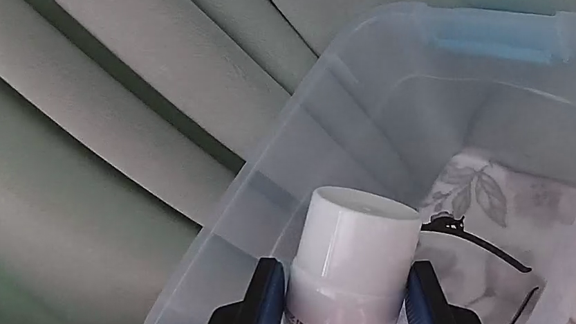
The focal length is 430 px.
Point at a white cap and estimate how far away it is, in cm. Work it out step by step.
Position in the image: (360, 238)
Edge pixels: (303, 229), (412, 259)
Size in the image = √((412 - 303)² + (259 - 229)²) = 113 px
Real size ≈ 3.0 cm
Distance from the camera = focal length · real size / size in the image = 430 · 3.0 / 113 = 11.4 cm
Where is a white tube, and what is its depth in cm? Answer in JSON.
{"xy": [345, 291], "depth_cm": 10.4}
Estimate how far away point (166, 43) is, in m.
0.222
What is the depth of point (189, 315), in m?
0.253
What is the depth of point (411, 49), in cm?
28.9
